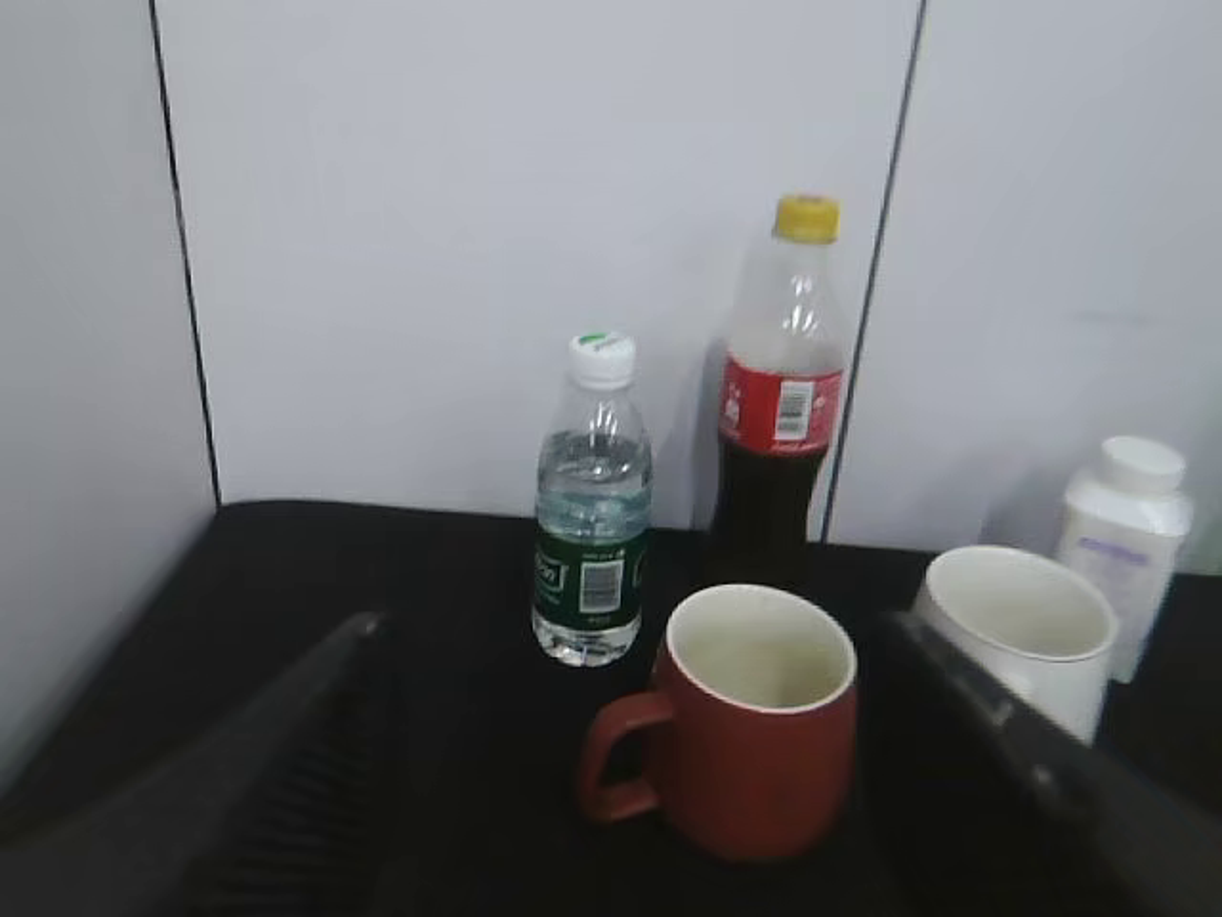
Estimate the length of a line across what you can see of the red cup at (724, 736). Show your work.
Actual size ~ 10.9 cm
Edge pixels: (694, 841), (768, 589)
Apparent size = sqrt((768 - 694)**2 + (841 - 589)**2) = 263 px
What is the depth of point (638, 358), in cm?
56.6
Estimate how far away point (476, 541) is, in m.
0.582
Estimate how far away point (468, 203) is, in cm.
53.1
